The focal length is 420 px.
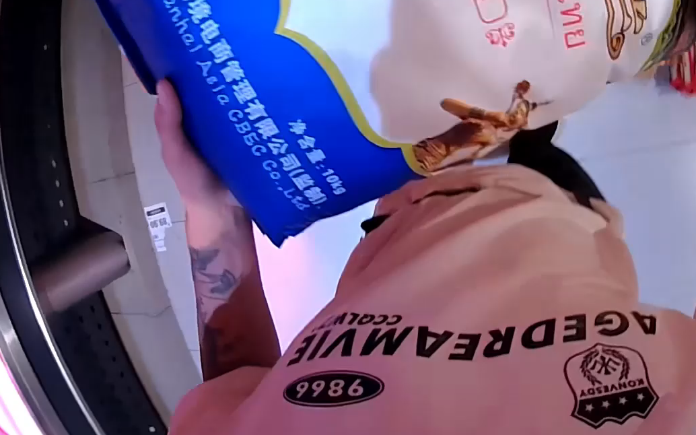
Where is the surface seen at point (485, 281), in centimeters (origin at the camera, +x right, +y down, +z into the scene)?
(9.1, 4.5, 26.8)

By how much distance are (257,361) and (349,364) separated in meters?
0.161

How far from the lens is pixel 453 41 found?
197 mm

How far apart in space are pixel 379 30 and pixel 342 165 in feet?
0.284

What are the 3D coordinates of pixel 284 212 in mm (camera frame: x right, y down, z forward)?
(-44, -3, 286)

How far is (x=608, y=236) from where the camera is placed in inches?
15.82

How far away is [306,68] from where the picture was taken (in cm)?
20.7

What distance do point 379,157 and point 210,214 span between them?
0.143 meters

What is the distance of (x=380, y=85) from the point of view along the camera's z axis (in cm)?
21.2

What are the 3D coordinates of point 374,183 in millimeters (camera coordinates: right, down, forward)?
(17, -22, 268)

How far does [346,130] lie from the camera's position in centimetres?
23.1

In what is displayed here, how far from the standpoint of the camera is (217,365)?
363 mm

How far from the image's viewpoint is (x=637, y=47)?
209 millimetres

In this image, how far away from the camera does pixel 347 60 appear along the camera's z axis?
203 millimetres

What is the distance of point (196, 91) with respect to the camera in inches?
8.63
